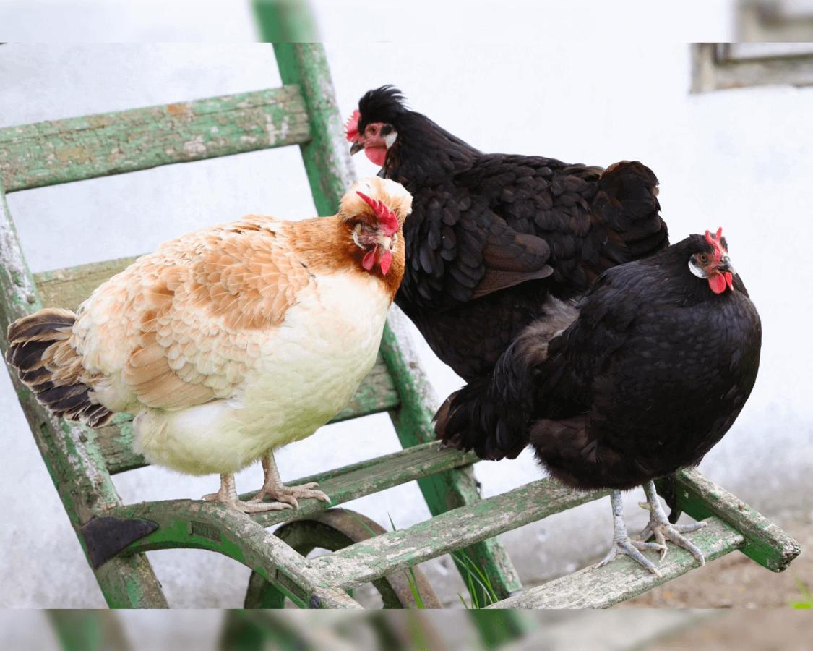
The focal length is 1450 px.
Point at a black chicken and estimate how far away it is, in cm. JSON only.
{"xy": [624, 382], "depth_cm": 126.3}
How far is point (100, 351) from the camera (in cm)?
127.6
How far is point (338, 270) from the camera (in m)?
1.26
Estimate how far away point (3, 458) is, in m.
1.67
